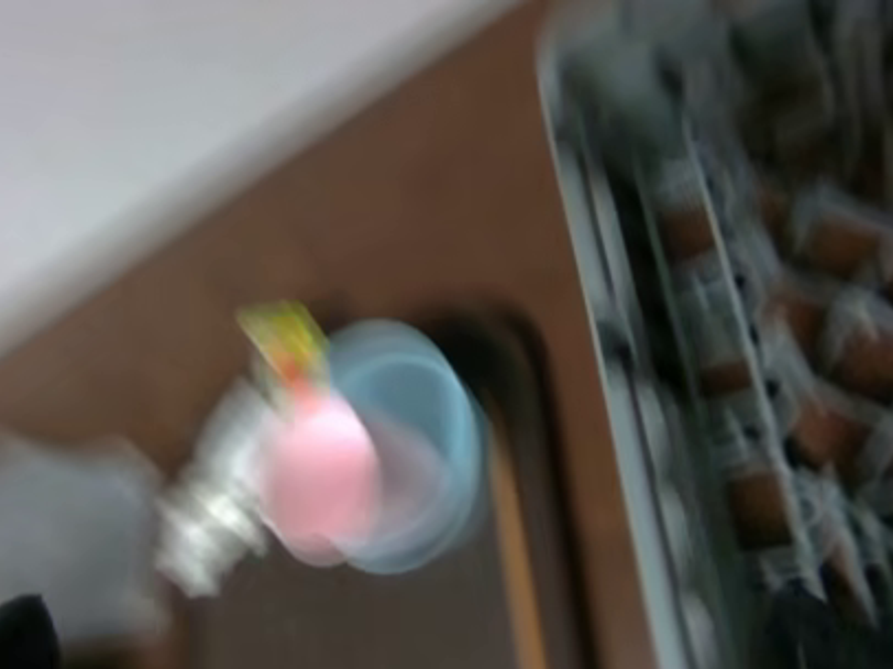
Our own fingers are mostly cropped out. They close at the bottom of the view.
I need to move sideways to line up with the rack seen at x=656, y=478, and the move is 9.6 cm right.
For the fingertips to be even with the rack seen at x=656, y=478, the arm must advance 15.6 cm.
